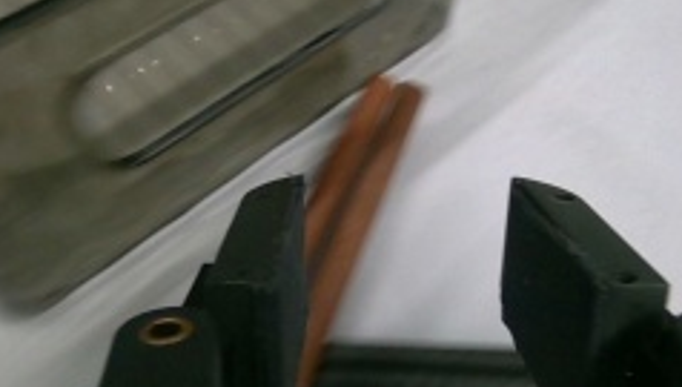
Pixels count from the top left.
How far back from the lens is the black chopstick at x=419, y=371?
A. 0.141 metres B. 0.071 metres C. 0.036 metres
A. 0.141 metres
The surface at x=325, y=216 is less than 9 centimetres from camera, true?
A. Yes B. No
B. No
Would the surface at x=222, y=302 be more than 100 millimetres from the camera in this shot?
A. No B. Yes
A. No
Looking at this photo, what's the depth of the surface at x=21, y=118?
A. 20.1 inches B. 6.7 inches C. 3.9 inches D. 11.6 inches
C. 3.9 inches
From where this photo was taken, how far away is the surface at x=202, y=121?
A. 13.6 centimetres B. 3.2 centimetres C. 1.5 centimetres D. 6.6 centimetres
A. 13.6 centimetres
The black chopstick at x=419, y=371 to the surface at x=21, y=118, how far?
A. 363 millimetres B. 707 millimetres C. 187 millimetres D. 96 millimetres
D. 96 millimetres
